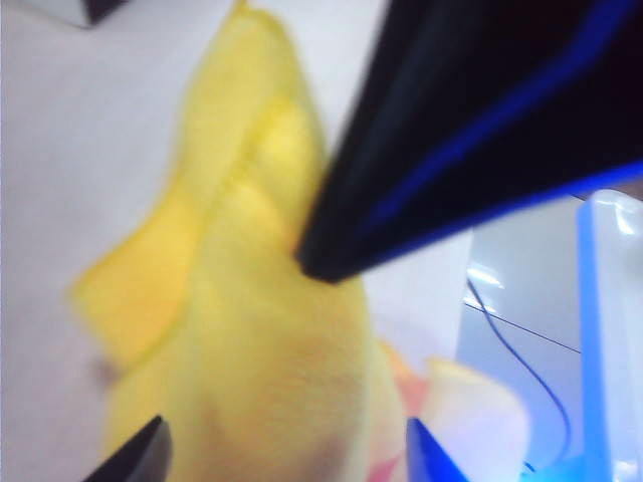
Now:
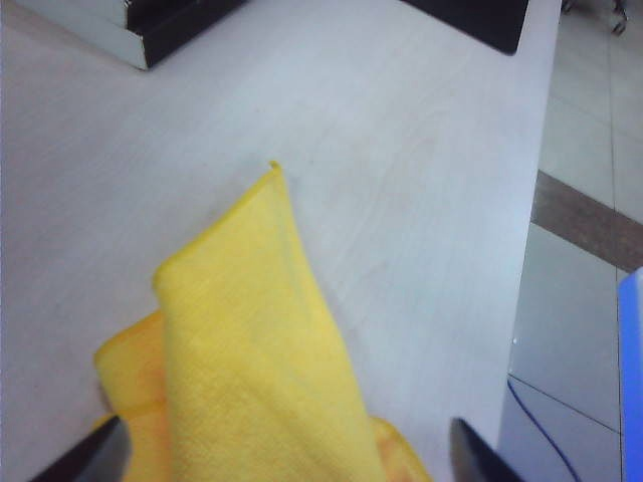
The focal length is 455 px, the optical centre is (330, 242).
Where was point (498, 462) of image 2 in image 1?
on the gripper
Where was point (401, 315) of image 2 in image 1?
hidden
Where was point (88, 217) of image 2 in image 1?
[38, 176]
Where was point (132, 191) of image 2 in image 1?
[80, 148]
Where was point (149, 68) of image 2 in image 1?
[90, 25]
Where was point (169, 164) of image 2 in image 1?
[116, 119]
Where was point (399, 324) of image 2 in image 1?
hidden
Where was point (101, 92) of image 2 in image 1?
[41, 53]
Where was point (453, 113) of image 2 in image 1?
hidden
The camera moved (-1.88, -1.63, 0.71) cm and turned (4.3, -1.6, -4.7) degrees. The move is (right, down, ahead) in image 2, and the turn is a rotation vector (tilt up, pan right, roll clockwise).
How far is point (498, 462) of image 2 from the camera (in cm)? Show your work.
In image 1: it moves with the camera, so can't triangulate
Depth by eye ≈ 8.1 cm
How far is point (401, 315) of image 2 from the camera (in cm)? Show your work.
In image 1: hidden, so can't triangulate
Depth by eye ≈ 28.9 cm
